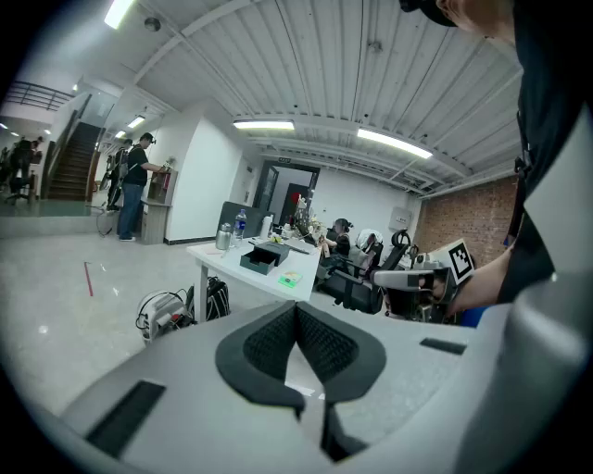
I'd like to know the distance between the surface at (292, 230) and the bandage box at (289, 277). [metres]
1.44

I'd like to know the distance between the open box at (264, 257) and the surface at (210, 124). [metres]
2.90

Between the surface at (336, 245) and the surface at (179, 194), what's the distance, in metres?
2.79

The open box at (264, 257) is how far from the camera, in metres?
0.70

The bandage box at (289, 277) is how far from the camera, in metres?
0.56

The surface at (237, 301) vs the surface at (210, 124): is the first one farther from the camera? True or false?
false

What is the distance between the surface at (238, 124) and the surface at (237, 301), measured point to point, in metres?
2.82

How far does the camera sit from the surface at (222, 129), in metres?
2.25

